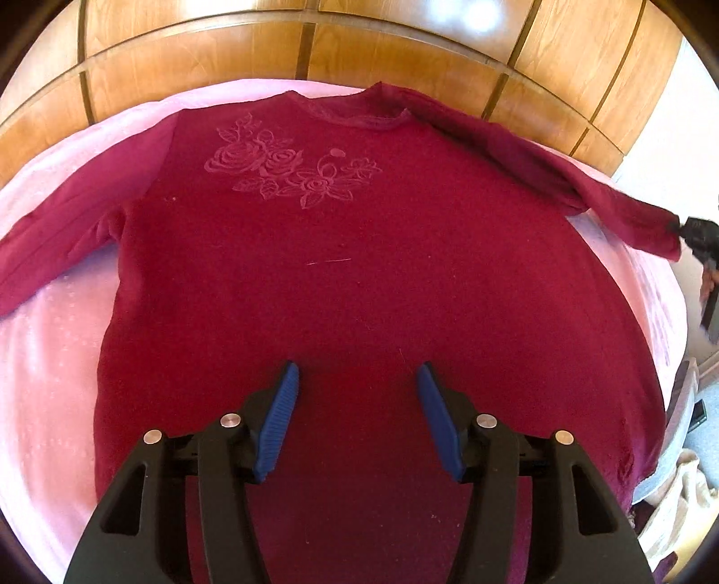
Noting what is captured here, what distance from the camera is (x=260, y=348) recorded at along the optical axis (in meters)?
0.110

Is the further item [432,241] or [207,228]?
[432,241]

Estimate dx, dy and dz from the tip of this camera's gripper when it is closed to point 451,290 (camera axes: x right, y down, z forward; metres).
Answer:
(0.050, -0.039, 0.013)

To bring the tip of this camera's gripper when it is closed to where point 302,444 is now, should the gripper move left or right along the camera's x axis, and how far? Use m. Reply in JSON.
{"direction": "left", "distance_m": 0.022}

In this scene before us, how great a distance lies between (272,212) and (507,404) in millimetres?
163

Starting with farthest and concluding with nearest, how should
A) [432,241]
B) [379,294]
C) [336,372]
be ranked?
[432,241] → [379,294] → [336,372]

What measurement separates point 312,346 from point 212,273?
0.205 ft

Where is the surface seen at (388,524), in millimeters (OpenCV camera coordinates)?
(11, 88, 81)

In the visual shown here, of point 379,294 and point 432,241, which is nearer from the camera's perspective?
point 379,294

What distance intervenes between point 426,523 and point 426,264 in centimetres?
12.9

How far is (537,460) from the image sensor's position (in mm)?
59

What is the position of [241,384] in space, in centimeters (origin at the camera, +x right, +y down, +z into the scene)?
(-4.8, 3.5, 10.0)

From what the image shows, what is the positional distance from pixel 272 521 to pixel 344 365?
7.3cm

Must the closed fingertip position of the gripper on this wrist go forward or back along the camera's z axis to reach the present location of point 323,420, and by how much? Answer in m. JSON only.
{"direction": "back", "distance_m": 0.030}

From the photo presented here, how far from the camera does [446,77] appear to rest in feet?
1.117

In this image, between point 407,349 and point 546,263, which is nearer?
point 407,349

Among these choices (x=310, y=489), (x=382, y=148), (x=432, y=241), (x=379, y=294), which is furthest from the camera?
(x=382, y=148)

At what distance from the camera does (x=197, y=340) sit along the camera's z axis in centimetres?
10.5

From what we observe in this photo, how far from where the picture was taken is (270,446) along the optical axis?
72mm

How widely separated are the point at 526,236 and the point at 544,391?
11.8 cm

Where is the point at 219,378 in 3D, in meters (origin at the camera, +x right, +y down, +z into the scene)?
(-0.057, 0.033, 0.099)

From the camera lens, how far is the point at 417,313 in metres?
0.133

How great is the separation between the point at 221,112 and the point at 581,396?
0.352m

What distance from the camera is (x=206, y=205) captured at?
143 mm

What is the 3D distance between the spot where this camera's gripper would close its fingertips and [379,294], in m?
0.038

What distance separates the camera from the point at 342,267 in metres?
0.139

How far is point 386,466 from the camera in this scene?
0.309 feet
